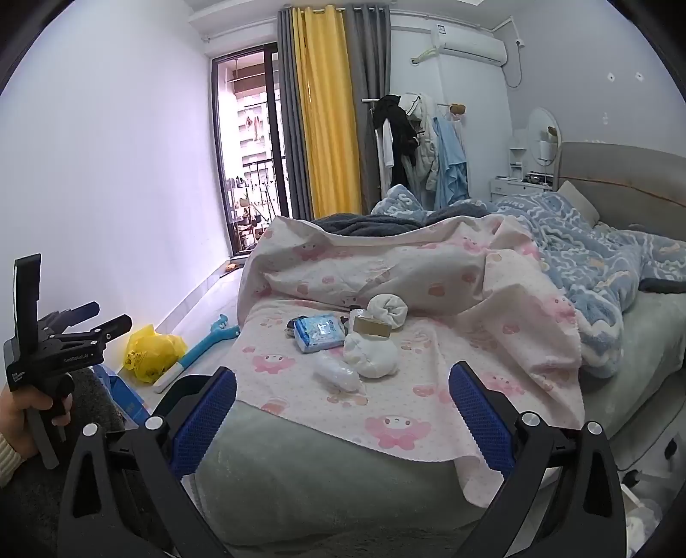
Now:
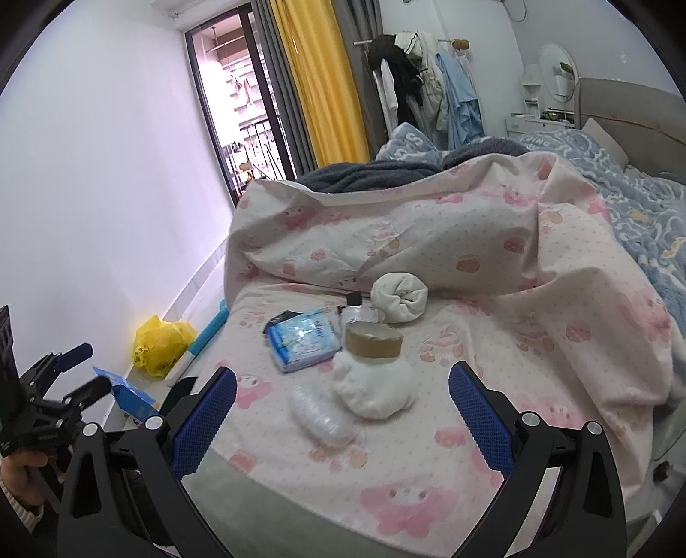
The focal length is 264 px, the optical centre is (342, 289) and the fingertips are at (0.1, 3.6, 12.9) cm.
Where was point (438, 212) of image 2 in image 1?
[418, 254]
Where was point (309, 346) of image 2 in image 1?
[324, 335]
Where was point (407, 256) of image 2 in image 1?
[394, 283]
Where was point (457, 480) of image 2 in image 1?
[430, 414]
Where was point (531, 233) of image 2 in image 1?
[480, 269]
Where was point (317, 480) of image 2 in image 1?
[333, 413]
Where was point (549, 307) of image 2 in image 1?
[490, 316]
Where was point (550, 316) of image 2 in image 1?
[492, 322]
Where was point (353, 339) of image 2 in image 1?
[361, 323]
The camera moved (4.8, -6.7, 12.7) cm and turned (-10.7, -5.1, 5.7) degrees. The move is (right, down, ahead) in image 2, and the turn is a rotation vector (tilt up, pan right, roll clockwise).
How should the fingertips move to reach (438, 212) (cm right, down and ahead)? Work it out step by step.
Match in image 1: (418, 254)
Lens distortion: too large to triangulate
Depth by eye ~ 29.5 cm
Right of the camera ~ 11.6 cm
Down from the camera ~ -9.4 cm
From the fingertips = (right, down, depth) - fingertips = (11.6, -9.4, 29.5) - (0.1, 3.6, 12.9) = (11.5, -13.0, 16.6) cm
Is that point where the fingertips would close? no
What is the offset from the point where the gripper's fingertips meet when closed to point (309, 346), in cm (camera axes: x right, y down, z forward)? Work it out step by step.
Match in image 1: (324, 335)
Lens distortion: small
Corrected for the turn = (324, 335) rotated by (10.7, 5.1, -5.7) degrees = (350, 286)
Parallax in y = 286 - 346 = -60 px
Pixels from centre = 286 - 289 = -3 px
Depth = (focal length * move down - pixels from centre * move ahead) / parallax = (264 * (-6.7) - (-3) * 12.7) / (-60) = (-1768.8 - (-38.1)) / (-60) = -1730.7 / (-60) = 28.8 cm
Right of the camera = (x - centre x) * depth / focal length = (309 - 342) * 28.8 / 264 = -3.6 cm
Down from the camera = (y - centre y) * depth / focal length = (346 - 289) * 28.8 / 264 = 6.2 cm
From the fingertips = (right, down, depth) - fingertips = (-3.6, 6.2, 28.8) - (0.1, 3.6, 12.9) = (-3.7, 2.6, 15.9) cm
Is that point where the fingertips would close? no
